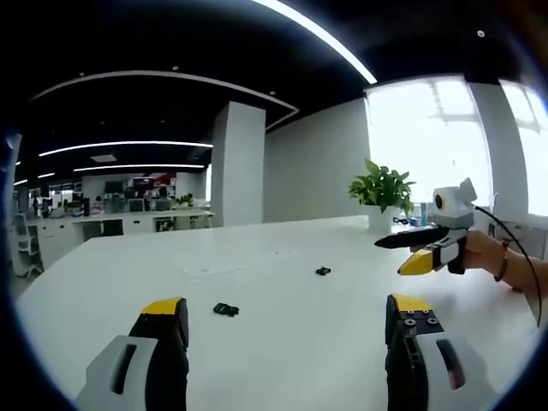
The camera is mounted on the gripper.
Judge whether the white bench at pixel 282,342 lies more than 6.6 centimeters away from the camera.
(1) No
(2) Yes
(2) Yes
Which is nearer to the camera, would you say: pixel 239,176 or pixel 309,151?
(1) pixel 239,176
(2) pixel 309,151
(1) pixel 239,176
Estimate the camera's range to pixel 319,183.
(1) 290 centimeters
(2) 554 centimeters
(1) 290 centimeters
Measure how far the white bench at pixel 282,342 and pixel 232,170 are from each other.
(1) 122 centimeters
(2) 262 centimeters
(3) 57 centimeters
(4) 563 centimeters
(2) 262 centimeters
